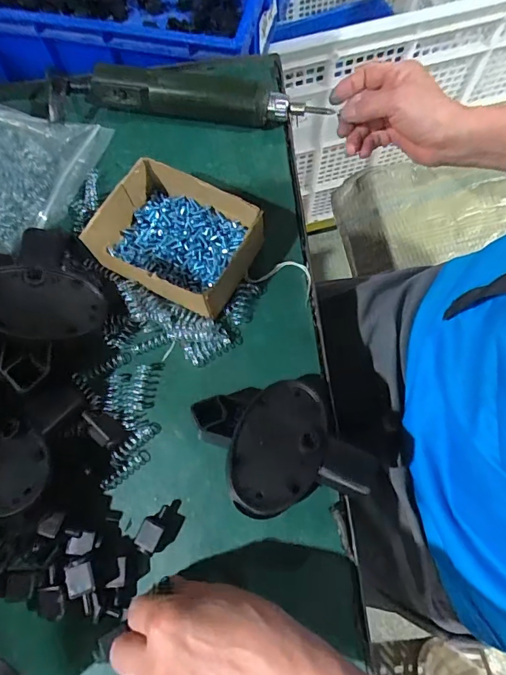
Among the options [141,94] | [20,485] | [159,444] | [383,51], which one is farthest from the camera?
[383,51]

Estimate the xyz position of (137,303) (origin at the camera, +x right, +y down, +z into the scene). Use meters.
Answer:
(-0.099, -0.029, 0.385)

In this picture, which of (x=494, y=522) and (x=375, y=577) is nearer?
(x=494, y=522)

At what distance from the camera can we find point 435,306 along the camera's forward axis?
1.398ft

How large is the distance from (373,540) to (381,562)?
23 mm

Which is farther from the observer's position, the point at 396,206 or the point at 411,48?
the point at 411,48

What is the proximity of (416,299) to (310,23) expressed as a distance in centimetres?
93.0

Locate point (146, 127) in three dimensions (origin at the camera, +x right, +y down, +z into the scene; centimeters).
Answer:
(-10.6, -21.0, 45.0)

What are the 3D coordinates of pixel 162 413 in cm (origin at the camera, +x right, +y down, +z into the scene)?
(-7.6, 6.4, 37.5)

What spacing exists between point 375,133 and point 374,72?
53mm

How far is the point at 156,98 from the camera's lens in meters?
0.43

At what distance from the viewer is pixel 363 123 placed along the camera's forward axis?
0.44 metres

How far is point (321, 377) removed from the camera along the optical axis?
38.2 centimetres

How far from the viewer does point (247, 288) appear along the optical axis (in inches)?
15.61

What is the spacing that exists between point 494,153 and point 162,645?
1.481 ft

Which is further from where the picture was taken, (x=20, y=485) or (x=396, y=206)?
(x=396, y=206)

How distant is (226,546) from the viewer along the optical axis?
13.51 inches

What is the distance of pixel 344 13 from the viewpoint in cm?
109.7

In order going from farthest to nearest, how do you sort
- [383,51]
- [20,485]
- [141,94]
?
[383,51] → [141,94] → [20,485]

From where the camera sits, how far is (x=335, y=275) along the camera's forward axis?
1219 millimetres

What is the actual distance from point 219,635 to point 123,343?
0.761 feet

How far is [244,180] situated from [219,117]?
6.5 centimetres

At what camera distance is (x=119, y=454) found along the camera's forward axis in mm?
360
